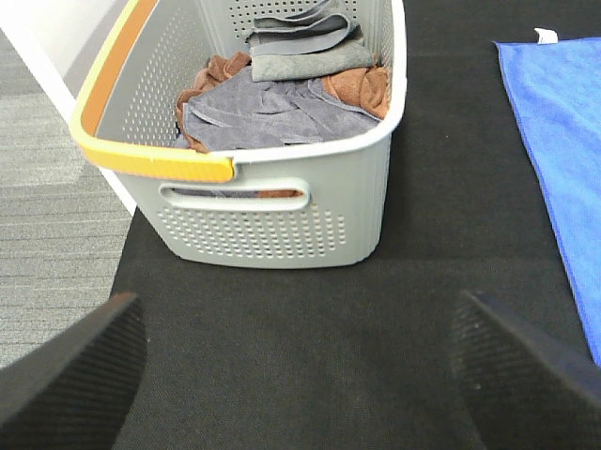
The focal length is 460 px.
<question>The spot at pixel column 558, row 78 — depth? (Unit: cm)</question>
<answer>Its depth is about 59.9 centimetres.</answer>
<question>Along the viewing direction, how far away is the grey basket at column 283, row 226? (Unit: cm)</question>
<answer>Somewhere near 40.2 centimetres.</answer>
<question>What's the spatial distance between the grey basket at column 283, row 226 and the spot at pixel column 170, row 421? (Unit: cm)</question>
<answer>It's about 19.5 centimetres.</answer>
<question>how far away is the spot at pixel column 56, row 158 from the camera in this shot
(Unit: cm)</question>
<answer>Looks like 166.5 centimetres.</answer>
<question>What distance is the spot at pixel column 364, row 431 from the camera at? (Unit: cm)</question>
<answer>Maybe 38.1 centimetres.</answer>
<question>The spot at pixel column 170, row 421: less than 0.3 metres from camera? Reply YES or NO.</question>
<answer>NO</answer>
